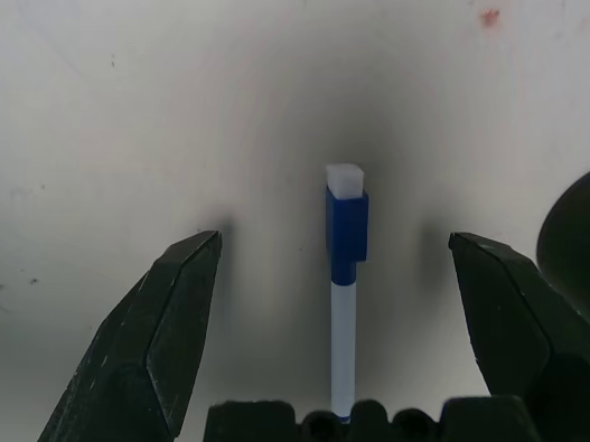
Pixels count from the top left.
The distance between the lens and the blue pen at (344, 272) is 14.5 cm.
distance from the surface at (522, 282) to the blue pen at (344, 272) is roughly 6.1 cm
The surface at (544, 167) is at a depth of 15.2 cm.
